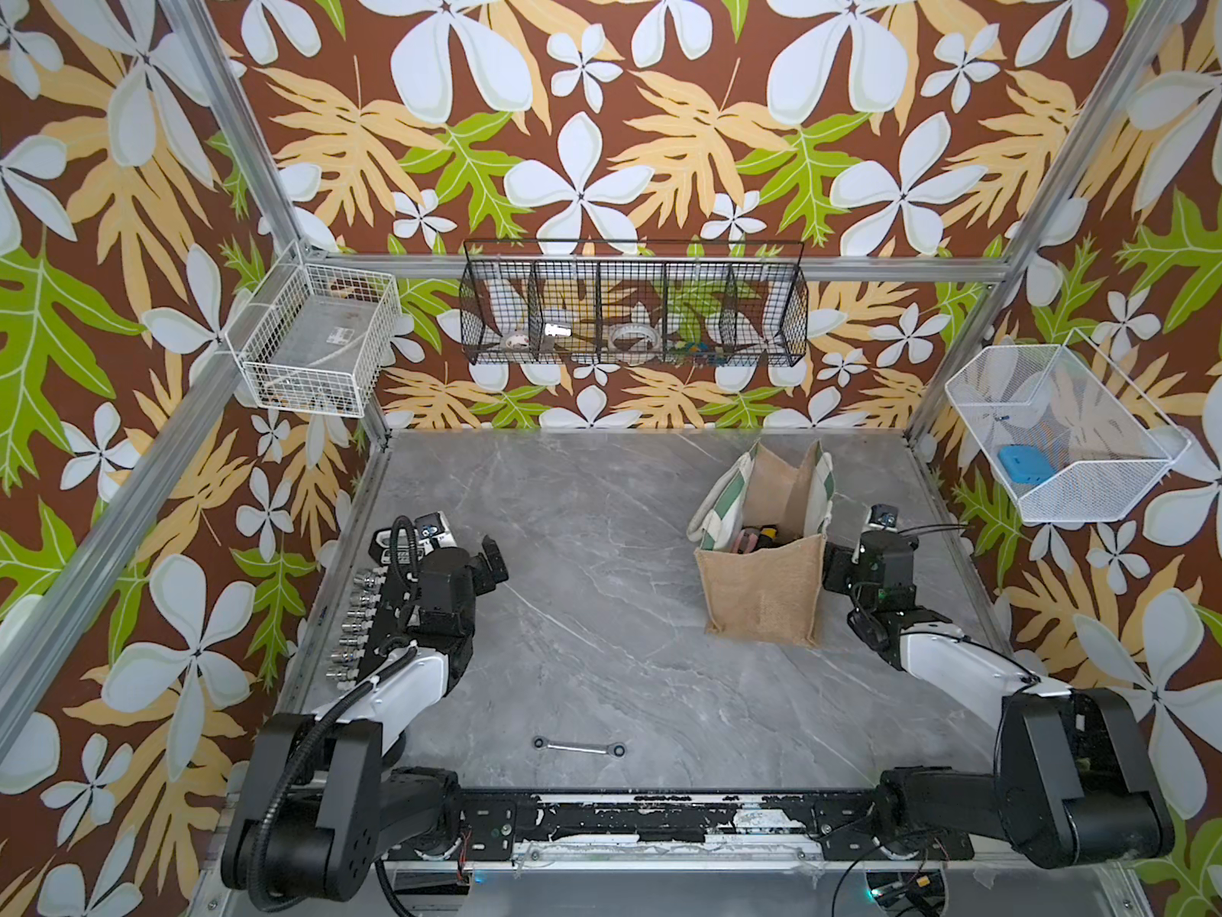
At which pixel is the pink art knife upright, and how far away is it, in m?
(747, 542), 0.997 m
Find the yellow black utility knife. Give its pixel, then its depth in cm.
(767, 536), 101.9 cm
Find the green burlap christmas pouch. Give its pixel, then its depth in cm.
(775, 597), 86.8 cm
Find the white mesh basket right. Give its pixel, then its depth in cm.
(1107, 444), 76.7 cm
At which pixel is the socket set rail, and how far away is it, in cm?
(347, 658), 89.1 cm
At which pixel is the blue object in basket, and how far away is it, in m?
(1027, 464), 0.815 m
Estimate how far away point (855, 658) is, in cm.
91.3
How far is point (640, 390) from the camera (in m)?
1.173
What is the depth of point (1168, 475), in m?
0.676
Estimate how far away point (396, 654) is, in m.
0.621
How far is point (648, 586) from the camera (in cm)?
99.8
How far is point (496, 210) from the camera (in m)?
0.890
